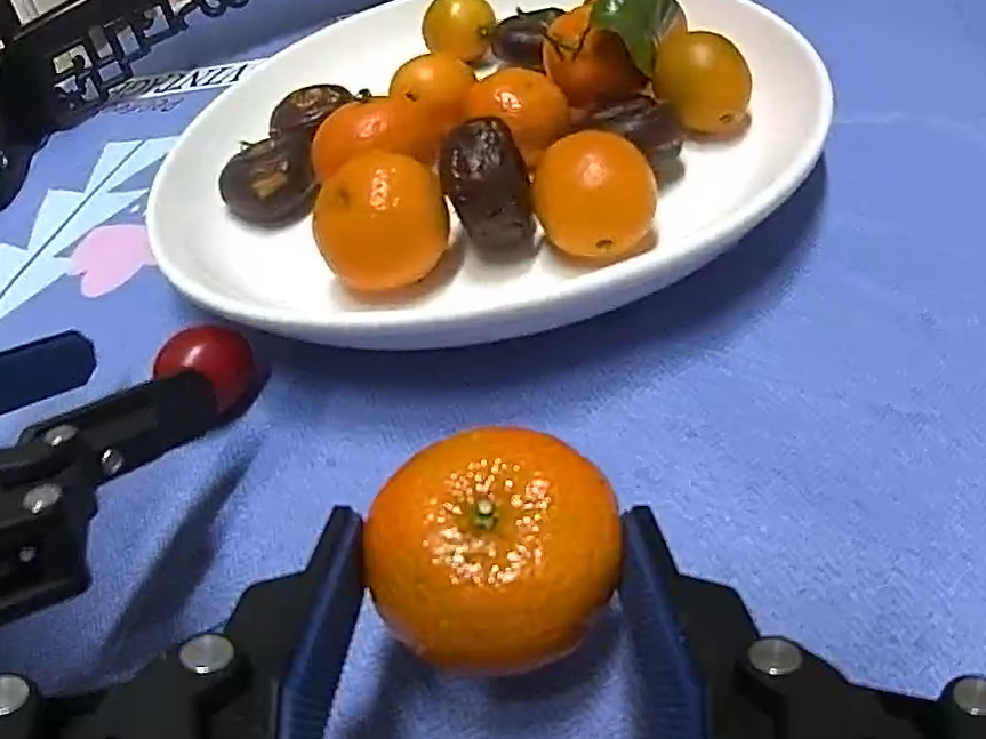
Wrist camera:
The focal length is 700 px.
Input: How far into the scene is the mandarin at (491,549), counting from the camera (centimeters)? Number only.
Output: 10.3
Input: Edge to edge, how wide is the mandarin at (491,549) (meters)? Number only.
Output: 0.041
